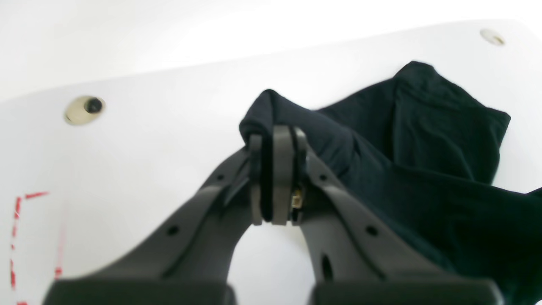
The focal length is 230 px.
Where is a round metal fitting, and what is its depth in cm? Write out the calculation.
Pixel: (84, 109)
Endpoints: (64, 116), (103, 103)
Span in pixels = sqrt((103 - 64)^2 + (116 - 103)^2) = 41 px
Actual span ≈ 7.2 cm
Distance from the camera = focal length * actual span / span in pixels = 230 * 7.2 / 41 = 40.4 cm
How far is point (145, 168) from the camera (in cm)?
35.6
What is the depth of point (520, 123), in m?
0.39
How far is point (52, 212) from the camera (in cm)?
32.2
